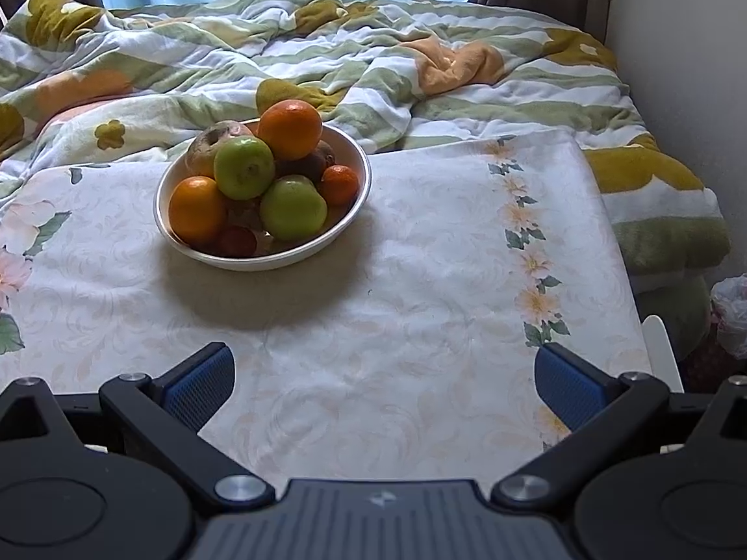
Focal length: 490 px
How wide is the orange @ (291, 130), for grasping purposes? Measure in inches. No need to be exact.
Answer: 2 in or so.
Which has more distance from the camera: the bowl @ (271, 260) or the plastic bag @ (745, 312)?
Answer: That would be the plastic bag.
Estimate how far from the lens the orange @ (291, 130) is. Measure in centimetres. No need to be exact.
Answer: 38 cm, roughly.
